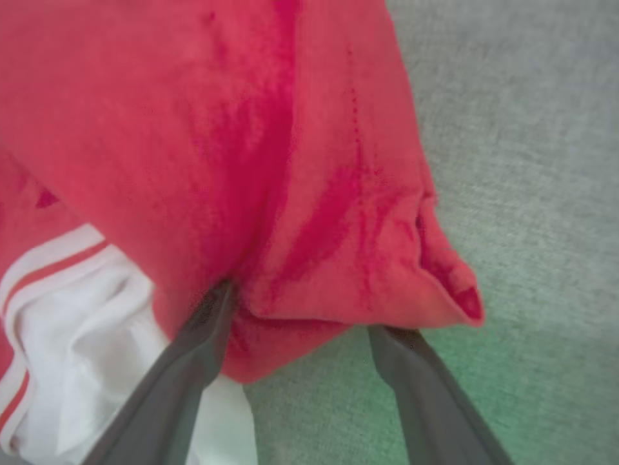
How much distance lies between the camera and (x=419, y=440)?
0.214 ft

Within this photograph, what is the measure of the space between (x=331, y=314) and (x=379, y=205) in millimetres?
32

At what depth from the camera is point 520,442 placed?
0.092 meters

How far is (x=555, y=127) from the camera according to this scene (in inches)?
3.61

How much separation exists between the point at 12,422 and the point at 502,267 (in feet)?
0.568

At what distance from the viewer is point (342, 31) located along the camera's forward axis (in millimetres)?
87

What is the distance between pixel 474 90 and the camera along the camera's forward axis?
0.094 meters

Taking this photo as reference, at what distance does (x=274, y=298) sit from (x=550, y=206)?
0.082 meters

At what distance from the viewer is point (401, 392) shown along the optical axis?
0.248 ft

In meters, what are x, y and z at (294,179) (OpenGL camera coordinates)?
(-0.004, 0.015, -0.091)

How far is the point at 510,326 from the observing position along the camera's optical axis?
0.092 m

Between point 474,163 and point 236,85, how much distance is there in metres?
0.073

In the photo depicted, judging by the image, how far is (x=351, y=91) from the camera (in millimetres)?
88

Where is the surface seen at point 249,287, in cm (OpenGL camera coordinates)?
(-1.8, -1.7, -9.6)

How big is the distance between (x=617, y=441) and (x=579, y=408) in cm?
1.4

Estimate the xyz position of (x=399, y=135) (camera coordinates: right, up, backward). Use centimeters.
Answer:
(2.4, 2.6, -8.8)

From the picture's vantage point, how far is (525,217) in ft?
0.302

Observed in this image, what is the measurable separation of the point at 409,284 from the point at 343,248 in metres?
0.019
